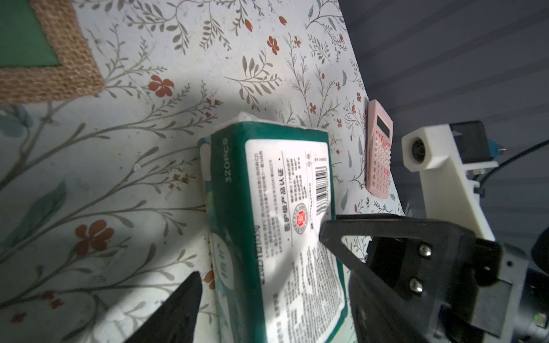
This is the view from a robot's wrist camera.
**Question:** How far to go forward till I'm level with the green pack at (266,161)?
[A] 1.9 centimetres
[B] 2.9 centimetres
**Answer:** [B] 2.9 centimetres

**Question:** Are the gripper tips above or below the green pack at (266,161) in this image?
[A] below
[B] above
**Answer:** [A] below

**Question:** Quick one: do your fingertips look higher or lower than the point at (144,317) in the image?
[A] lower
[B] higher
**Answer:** [B] higher

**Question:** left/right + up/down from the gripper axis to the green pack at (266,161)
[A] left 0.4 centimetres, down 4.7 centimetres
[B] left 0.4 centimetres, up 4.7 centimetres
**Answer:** [B] left 0.4 centimetres, up 4.7 centimetres

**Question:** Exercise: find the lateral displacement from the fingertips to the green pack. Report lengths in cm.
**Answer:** Left 0.4 centimetres.

